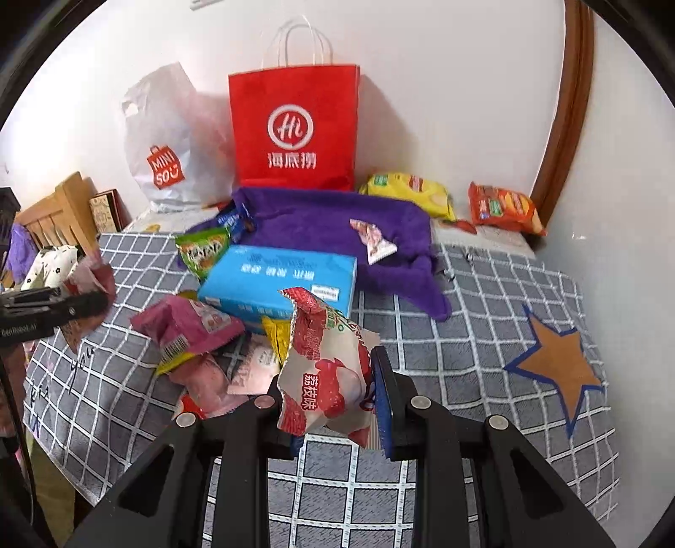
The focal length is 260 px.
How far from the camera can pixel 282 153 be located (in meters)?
0.426

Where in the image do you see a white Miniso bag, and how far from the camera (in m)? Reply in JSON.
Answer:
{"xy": [169, 143], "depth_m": 0.359}

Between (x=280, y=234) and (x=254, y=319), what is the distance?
0.197 meters

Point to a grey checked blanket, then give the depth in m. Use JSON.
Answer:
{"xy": [485, 304], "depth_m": 0.311}

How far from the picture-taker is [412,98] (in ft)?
1.345

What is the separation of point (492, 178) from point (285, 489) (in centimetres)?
67.9

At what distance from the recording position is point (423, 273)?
0.295 metres

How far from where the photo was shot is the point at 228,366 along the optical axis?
240mm

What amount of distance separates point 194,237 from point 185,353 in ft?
0.467

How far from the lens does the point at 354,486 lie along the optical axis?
0.166m

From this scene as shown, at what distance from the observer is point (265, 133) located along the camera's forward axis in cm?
40.0

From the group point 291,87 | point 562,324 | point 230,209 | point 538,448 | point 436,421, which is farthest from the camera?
point 230,209

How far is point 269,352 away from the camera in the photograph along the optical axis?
0.783 ft

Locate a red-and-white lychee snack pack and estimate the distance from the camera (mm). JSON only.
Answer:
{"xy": [329, 371], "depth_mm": 90}

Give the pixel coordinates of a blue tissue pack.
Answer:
(279, 283)

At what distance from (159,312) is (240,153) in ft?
1.181

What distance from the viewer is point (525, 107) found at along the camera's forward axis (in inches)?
14.13

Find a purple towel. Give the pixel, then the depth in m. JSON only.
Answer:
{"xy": [321, 224], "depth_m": 0.427}

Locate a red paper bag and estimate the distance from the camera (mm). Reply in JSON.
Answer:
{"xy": [295, 127], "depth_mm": 388}

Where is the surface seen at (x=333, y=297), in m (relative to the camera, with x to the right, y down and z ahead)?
(-0.009, 0.010, 0.238)

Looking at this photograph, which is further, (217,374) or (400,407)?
(217,374)

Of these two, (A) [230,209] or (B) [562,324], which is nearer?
(B) [562,324]

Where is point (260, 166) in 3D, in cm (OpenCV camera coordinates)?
(-16.2, -23.4, 44.9)
